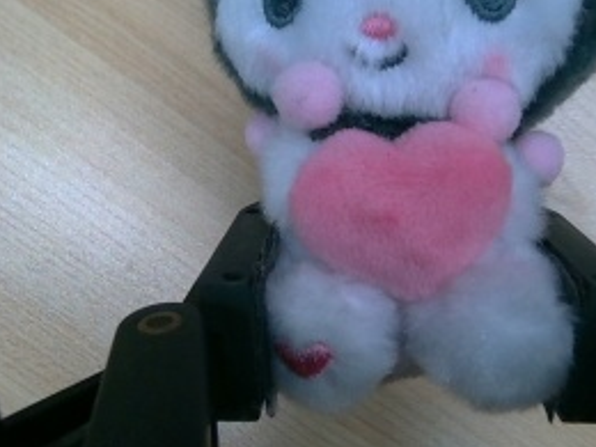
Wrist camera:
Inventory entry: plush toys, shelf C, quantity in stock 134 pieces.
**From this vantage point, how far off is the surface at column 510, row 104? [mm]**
~62 mm

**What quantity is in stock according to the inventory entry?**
134 pieces

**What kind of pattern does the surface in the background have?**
Light wood grain

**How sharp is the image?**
The image is rather soft and grainy, without crisp fine detail.

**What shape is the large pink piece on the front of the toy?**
A heart

